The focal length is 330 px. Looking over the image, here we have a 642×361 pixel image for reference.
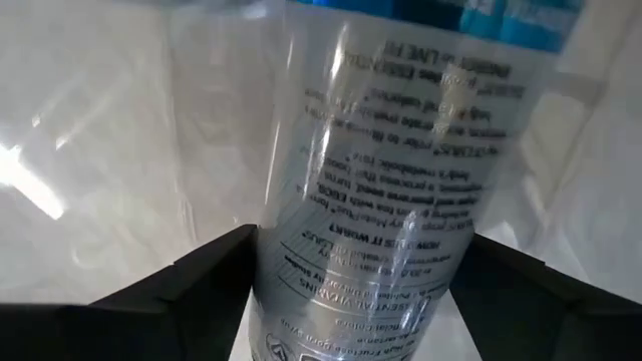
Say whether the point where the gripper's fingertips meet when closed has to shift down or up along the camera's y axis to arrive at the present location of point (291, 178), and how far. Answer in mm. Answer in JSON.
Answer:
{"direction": "up", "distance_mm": 20}

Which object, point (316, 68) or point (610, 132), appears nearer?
point (316, 68)

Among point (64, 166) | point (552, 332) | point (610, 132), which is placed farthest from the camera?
point (64, 166)

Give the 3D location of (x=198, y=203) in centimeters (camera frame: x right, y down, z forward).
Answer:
(-4.9, 0.8, 12.7)

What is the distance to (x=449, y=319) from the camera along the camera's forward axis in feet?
0.467

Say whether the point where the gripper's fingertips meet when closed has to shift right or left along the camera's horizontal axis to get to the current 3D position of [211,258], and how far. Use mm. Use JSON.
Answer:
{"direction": "left", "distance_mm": 37}

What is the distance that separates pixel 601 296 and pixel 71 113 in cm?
16.0

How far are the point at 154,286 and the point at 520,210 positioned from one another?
11.5 cm

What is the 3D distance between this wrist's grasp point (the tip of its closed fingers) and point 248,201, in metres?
0.043

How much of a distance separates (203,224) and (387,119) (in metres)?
0.098

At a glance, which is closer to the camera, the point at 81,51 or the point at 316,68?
the point at 316,68

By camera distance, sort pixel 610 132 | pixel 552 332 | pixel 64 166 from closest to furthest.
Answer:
pixel 552 332 < pixel 610 132 < pixel 64 166

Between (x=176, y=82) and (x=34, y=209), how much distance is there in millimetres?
93

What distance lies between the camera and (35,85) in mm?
111

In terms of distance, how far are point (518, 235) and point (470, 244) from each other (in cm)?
4.5

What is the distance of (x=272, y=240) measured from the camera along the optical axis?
82 millimetres

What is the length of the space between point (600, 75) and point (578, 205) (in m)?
0.044

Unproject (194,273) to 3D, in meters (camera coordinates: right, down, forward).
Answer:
(-0.027, 0.019, 0.069)

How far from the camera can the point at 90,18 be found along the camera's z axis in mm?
99

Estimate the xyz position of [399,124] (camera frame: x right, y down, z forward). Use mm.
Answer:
(14, -11, 60)

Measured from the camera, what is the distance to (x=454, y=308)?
0.456ft

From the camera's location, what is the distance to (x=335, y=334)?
79mm

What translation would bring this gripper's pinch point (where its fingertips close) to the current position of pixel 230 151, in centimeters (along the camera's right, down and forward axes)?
(-4.3, -3.0, 0.6)

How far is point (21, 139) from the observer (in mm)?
122

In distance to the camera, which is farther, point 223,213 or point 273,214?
point 223,213

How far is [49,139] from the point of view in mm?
120

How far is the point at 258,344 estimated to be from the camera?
9.5 centimetres
